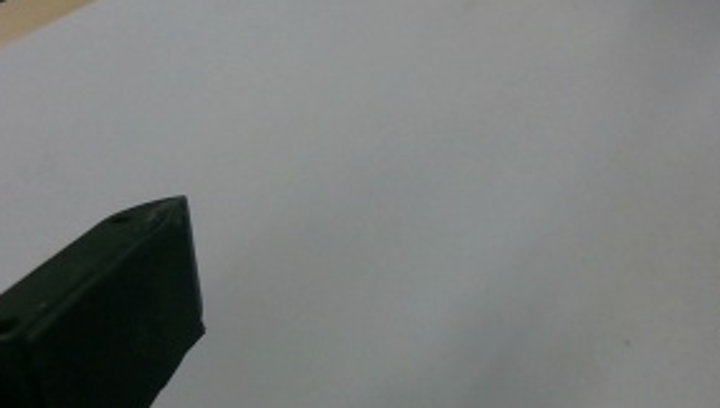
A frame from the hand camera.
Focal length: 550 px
How far apart, point to point, are the surface at (536, 300) and the surface at (442, 100)? [cm]
=> 11
hey which is further back, the surface at (553, 340) or the surface at (318, 97)
=> surface at (318, 97)
Compared with the surface at (536, 300), is the surface at (229, 193) farther from the camera? True or false?
=> True
